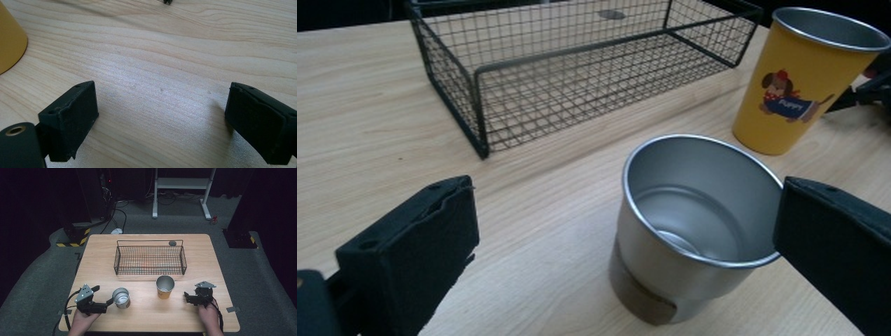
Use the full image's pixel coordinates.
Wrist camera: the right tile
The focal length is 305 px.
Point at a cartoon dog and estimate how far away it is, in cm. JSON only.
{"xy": [789, 107], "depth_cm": 25.5}
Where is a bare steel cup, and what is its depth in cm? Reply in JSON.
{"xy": [694, 224], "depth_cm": 19.8}
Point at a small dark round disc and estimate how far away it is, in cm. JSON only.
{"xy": [611, 14], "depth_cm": 52.5}
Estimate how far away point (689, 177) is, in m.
0.184
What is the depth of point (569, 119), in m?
0.303
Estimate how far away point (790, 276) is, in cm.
20.7
